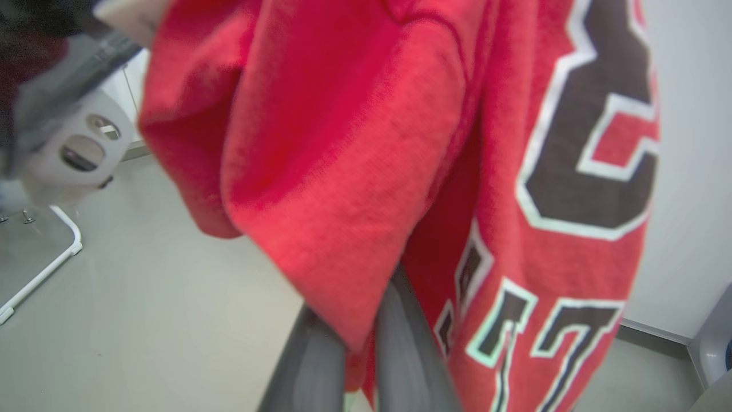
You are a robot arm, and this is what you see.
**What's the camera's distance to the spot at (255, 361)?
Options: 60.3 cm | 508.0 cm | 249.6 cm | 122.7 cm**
60.3 cm

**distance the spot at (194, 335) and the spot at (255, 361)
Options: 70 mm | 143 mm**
143 mm

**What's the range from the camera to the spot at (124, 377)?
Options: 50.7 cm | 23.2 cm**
50.7 cm

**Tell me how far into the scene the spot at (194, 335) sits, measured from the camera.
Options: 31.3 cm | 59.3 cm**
59.3 cm

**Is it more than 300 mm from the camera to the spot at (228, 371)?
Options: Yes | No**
Yes

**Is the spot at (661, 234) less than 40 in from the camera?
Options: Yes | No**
Yes

